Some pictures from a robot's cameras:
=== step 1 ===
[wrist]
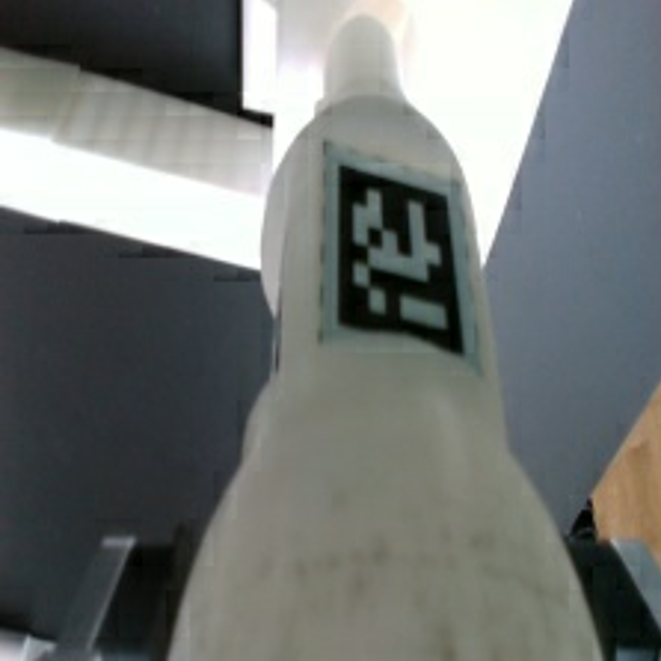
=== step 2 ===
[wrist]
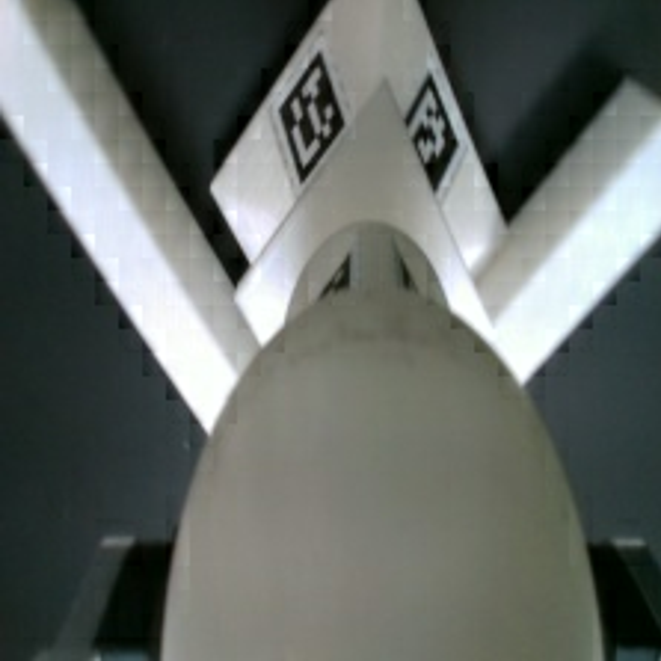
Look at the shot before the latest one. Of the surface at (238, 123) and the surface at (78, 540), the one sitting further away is the surface at (78, 540).
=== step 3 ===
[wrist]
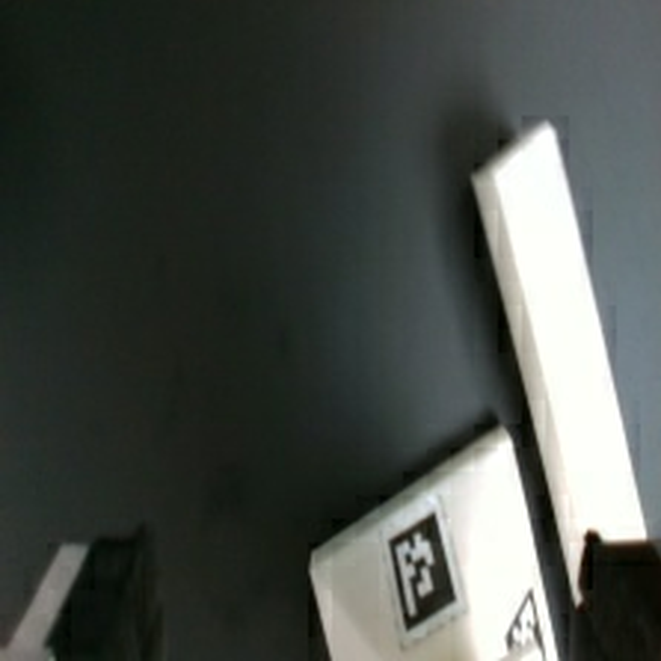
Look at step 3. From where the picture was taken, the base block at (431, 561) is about 181 mm away.
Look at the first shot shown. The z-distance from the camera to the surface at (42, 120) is 174 mm.
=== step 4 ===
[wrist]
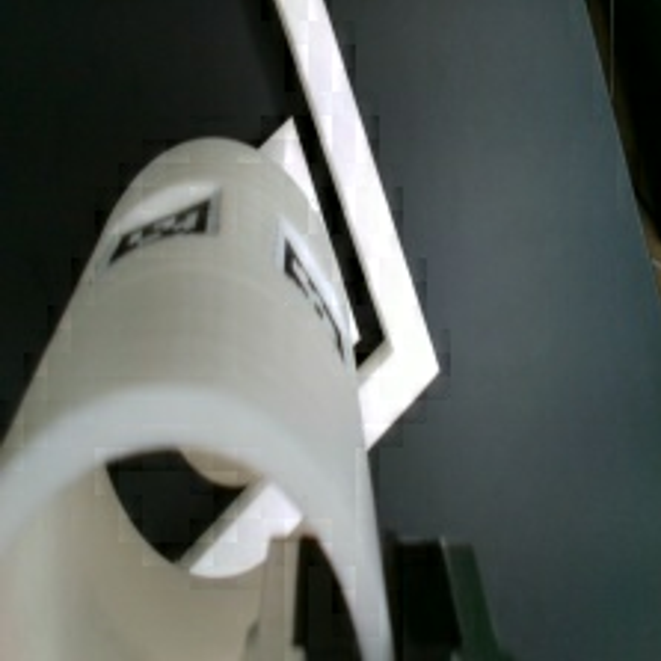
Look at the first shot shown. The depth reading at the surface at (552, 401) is 283 mm.
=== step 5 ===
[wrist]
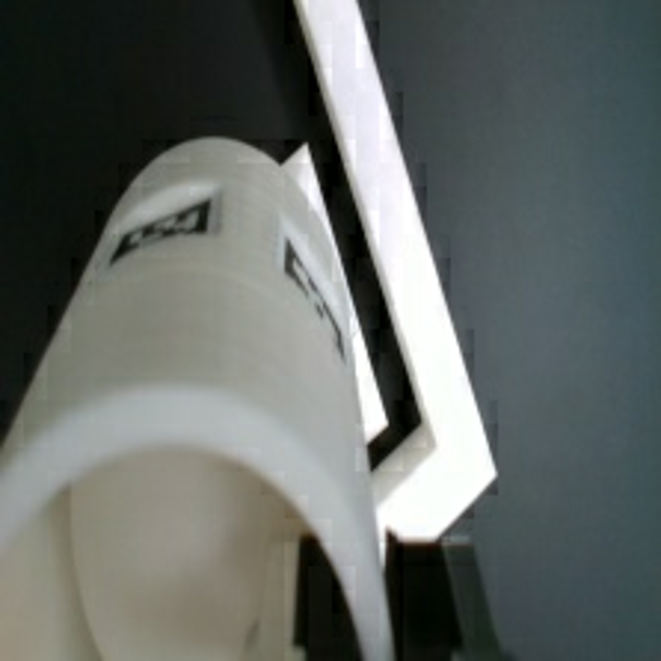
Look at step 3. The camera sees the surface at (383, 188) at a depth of 187 mm.
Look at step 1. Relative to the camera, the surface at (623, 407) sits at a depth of 287 mm.
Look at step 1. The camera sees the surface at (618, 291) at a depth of 248 mm.
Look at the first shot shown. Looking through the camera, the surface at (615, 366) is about 271 mm away.
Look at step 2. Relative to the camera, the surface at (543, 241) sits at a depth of 181 mm.
